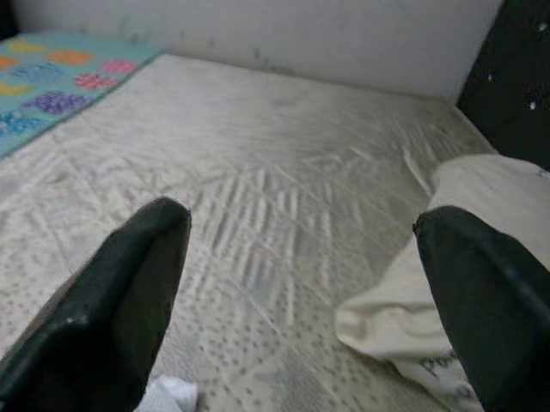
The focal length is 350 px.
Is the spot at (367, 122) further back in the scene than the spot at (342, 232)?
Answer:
yes
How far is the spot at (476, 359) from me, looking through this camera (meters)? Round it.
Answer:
Its depth is about 0.08 metres.
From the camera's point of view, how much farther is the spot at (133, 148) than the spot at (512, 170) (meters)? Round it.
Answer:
Approximately 0.14 metres.
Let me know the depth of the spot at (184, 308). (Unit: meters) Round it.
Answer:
I'd say 0.53 metres.
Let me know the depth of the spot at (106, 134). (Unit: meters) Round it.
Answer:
0.91 metres or so.
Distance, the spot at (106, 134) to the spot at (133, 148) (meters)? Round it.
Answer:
Best guess: 0.11 metres.
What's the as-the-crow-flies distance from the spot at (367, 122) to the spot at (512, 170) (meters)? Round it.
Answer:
Close to 0.56 metres.
